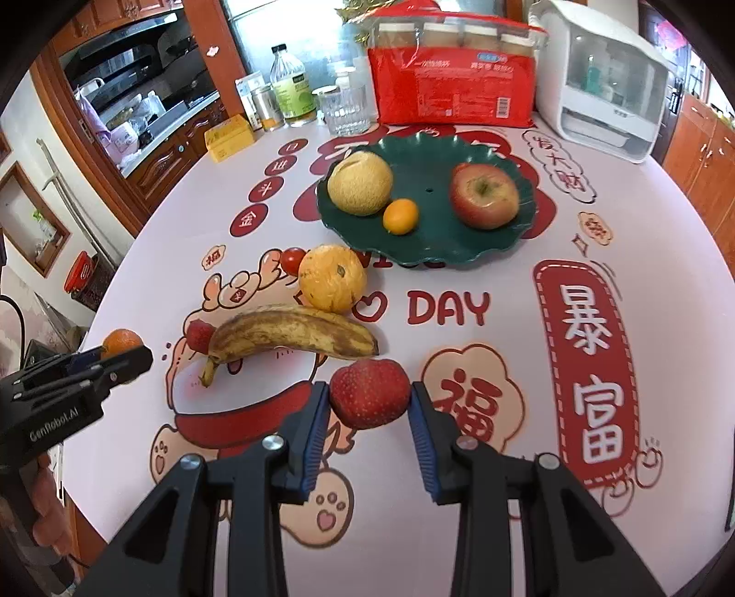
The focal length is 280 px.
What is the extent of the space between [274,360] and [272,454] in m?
0.162

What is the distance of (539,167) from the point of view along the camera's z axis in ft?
1.017

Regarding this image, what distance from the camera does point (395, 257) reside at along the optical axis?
9.07 inches

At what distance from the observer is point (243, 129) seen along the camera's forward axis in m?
0.449

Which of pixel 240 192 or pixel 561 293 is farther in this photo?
pixel 240 192

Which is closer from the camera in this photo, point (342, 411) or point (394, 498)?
point (342, 411)

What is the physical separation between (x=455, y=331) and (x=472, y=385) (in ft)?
0.149

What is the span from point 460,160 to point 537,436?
0.320m

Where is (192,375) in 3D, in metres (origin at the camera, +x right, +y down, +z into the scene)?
(-0.171, 0.058, 0.230)

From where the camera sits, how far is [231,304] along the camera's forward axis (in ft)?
0.864

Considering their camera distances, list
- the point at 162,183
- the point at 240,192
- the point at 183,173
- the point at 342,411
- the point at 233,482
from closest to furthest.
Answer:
the point at 233,482
the point at 342,411
the point at 240,192
the point at 162,183
the point at 183,173

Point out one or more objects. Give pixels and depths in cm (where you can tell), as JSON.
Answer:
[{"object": "glass", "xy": [343, 109]}, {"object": "pale melon", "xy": [360, 188], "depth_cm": 24.4}, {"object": "kumquat", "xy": [402, 216], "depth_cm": 24.5}, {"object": "green plate", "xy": [436, 251], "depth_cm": 24.3}, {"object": "banana", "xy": [294, 333], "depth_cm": 20.0}, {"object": "red package", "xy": [453, 87], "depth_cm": 32.4}]

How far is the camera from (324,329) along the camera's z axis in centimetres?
19.6

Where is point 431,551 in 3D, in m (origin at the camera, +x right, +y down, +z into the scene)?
(0.042, 0.159, 0.136)

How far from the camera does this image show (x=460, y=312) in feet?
0.725

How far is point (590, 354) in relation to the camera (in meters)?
0.181

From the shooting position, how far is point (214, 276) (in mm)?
290

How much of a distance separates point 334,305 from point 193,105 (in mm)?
1933
